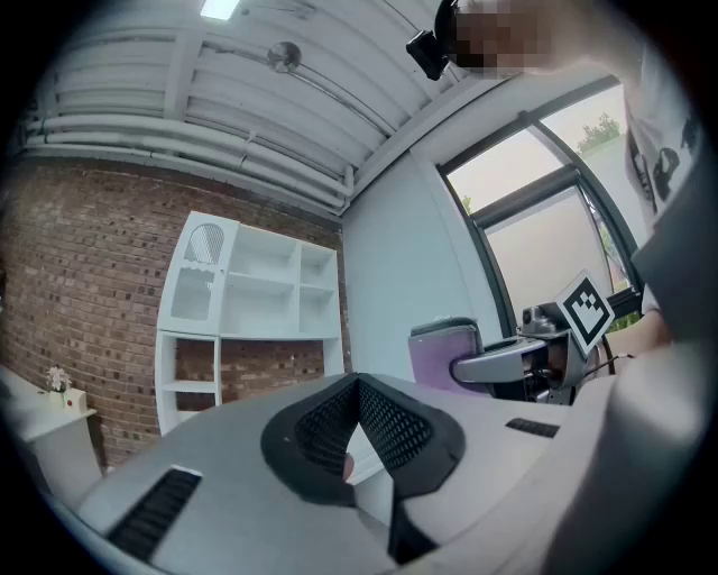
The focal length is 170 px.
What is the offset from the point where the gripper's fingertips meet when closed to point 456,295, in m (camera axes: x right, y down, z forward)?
(0.540, -0.007, 0.773)

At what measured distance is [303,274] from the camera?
1324 mm

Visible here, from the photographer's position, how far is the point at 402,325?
1.123 metres

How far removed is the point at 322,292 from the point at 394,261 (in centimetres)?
58.4

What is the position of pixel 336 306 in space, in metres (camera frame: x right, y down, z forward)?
(-0.161, 0.127, 1.159)

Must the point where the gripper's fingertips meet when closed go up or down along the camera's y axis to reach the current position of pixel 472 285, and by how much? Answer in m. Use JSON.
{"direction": "up", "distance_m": 0.064}

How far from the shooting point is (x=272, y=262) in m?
1.164

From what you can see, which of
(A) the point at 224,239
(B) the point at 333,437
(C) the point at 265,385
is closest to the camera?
(B) the point at 333,437

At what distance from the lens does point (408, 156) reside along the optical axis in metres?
1.292

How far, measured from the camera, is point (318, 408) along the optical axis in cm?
6.6

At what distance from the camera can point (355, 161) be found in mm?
1508

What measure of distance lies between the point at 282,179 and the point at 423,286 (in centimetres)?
141.1

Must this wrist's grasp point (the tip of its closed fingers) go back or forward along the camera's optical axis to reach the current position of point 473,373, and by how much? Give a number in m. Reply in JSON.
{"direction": "forward", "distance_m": 0.045}

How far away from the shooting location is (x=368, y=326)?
1356mm

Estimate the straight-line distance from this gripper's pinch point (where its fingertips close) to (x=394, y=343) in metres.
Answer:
1.115

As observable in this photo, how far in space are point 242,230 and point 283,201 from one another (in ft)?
2.622

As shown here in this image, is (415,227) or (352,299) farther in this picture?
(352,299)

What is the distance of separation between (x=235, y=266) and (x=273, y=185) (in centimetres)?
82.7

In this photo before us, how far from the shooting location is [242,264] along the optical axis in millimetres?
1017

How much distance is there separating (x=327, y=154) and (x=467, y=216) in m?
1.399

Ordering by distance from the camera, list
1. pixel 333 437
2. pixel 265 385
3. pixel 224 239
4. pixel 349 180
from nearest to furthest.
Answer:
pixel 333 437 < pixel 224 239 < pixel 265 385 < pixel 349 180

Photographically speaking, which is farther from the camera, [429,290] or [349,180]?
[349,180]

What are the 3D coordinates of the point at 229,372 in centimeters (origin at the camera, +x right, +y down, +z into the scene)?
(-80.6, 52.6, 83.6)

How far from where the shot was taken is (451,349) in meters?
0.179

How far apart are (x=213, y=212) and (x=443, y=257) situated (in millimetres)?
1711

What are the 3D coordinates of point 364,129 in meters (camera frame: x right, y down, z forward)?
(0.044, -1.479, 1.242)

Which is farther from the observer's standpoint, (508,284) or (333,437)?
(508,284)
